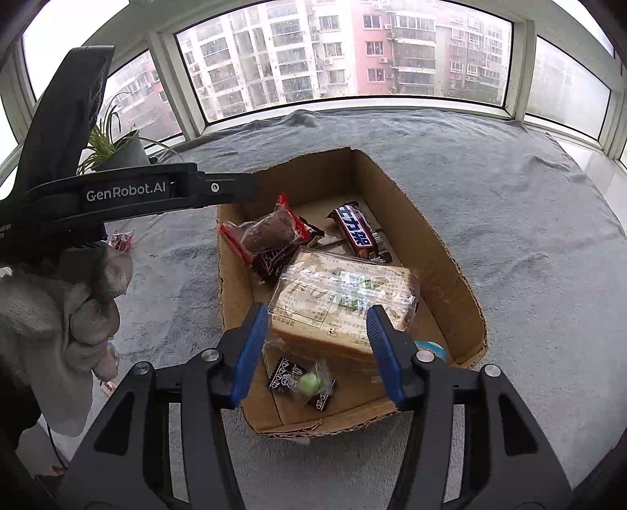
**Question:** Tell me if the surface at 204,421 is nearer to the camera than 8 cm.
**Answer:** Yep.

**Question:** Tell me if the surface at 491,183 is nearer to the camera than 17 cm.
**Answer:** Nope.

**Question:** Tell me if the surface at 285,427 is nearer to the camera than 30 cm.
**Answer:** Yep.

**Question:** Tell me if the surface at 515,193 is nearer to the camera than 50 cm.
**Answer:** Yep.

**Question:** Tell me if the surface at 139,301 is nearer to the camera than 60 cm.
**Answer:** Yep.

